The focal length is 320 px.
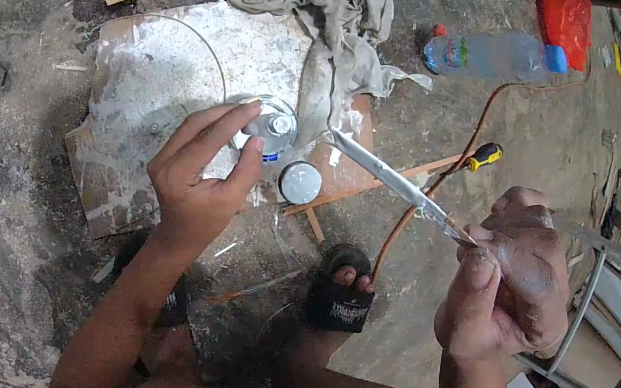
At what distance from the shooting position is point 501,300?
149 mm

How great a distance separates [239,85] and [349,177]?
20.2cm

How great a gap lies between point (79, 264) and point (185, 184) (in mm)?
282

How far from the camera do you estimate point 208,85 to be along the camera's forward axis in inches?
14.14

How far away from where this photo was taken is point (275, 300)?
1.582ft

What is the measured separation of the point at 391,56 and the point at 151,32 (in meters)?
0.34

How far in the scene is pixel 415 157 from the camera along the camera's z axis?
507 millimetres

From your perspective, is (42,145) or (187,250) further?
(42,145)

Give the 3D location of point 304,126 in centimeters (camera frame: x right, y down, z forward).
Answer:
(-0.6, -8.7, 40.6)

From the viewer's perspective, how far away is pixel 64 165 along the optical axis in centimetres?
31.1

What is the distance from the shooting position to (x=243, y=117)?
23.1 cm

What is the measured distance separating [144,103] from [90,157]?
9.8 centimetres

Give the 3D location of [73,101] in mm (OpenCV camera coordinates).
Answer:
(-282, -129, 301)

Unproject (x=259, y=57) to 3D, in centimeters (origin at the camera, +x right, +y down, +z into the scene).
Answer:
(-5.6, -17.5, 37.3)

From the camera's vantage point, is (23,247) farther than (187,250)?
Yes

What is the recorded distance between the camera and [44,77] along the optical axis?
0.901 feet

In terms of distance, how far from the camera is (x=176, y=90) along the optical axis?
0.34 meters

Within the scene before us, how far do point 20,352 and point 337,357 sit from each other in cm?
61.2

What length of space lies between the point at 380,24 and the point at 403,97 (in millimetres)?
130

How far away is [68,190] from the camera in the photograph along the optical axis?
322 millimetres

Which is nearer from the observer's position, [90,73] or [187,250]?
[187,250]
